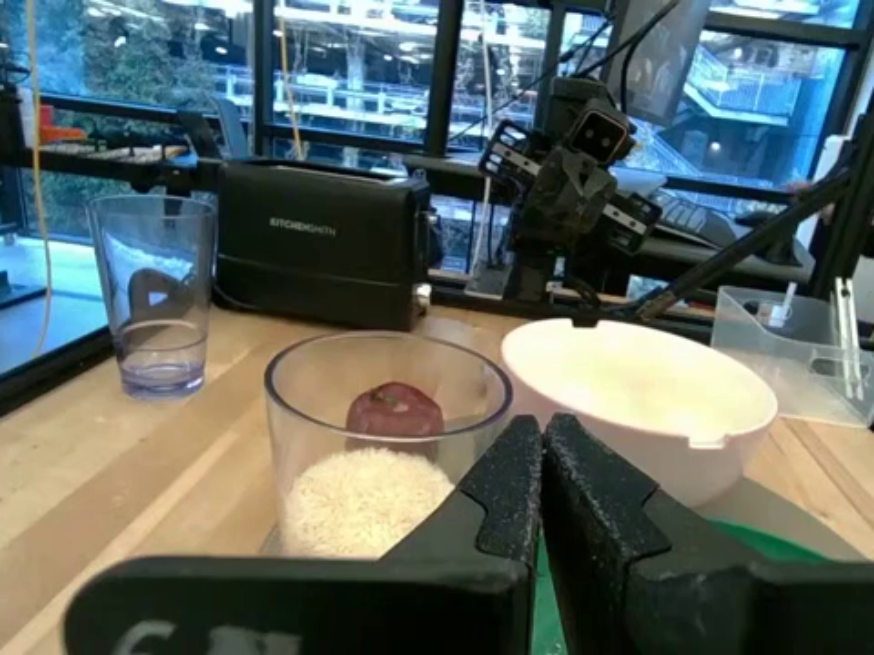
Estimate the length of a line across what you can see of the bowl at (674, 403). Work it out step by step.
Physical span ≈ 17.6 cm
Edge pixels: (513, 329), (752, 454)
Apparent span = √((752 − 513)² + (454 − 329)²) = 270 px
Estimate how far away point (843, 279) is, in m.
0.705
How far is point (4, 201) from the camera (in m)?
3.172
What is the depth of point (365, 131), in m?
3.321
